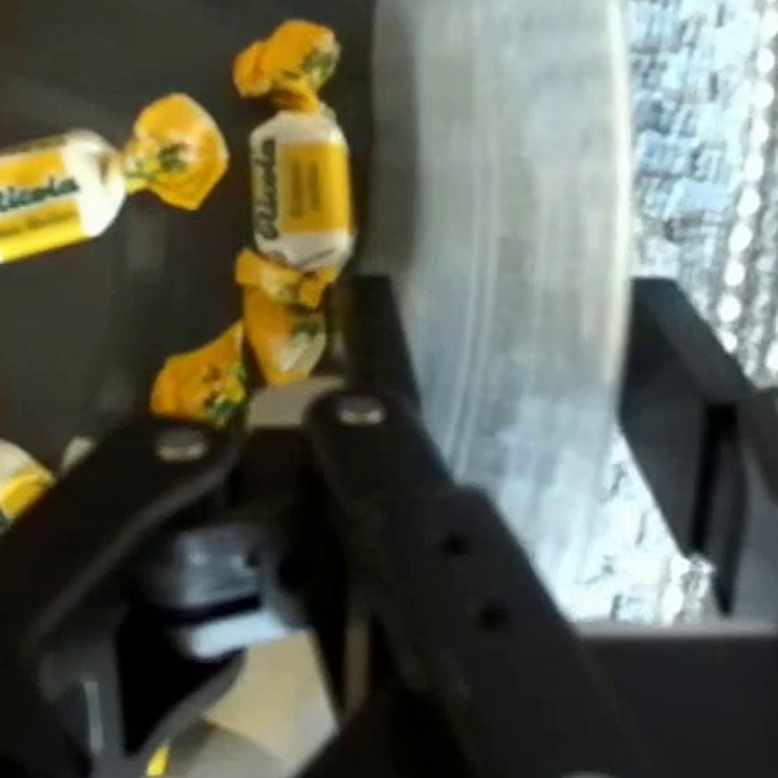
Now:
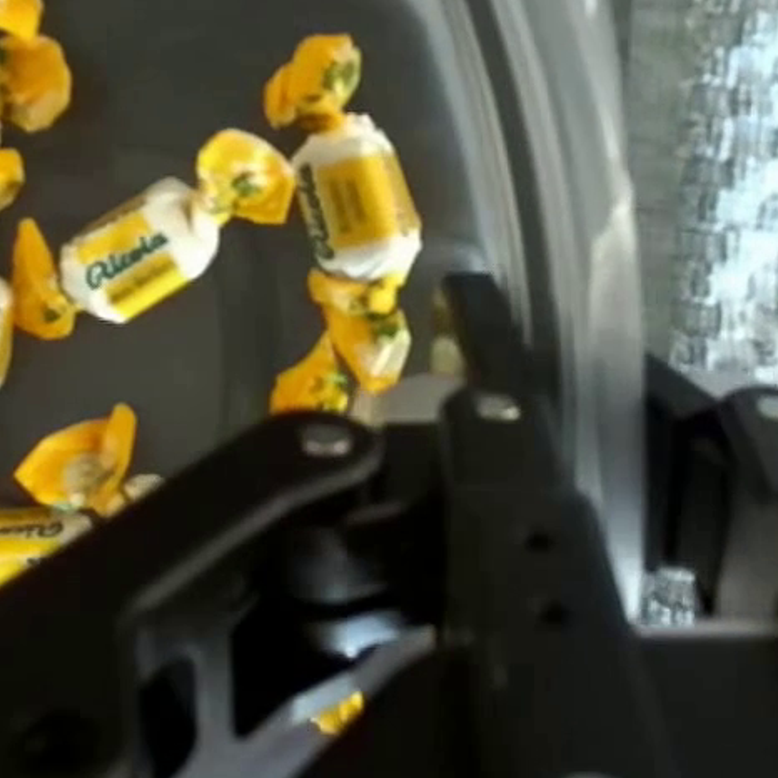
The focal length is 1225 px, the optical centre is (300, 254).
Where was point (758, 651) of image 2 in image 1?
on the gripper
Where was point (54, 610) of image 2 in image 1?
on the gripper
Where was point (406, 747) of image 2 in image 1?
on the gripper
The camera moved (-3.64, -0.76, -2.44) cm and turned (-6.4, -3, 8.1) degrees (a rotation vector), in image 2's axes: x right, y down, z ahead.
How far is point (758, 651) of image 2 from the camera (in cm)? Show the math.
Match in image 1: it moves with the camera, so can't triangulate
Depth ≈ 9.3 cm
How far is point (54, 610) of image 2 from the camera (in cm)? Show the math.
Match in image 1: it moves with the camera, so can't triangulate
Depth ≈ 9.7 cm
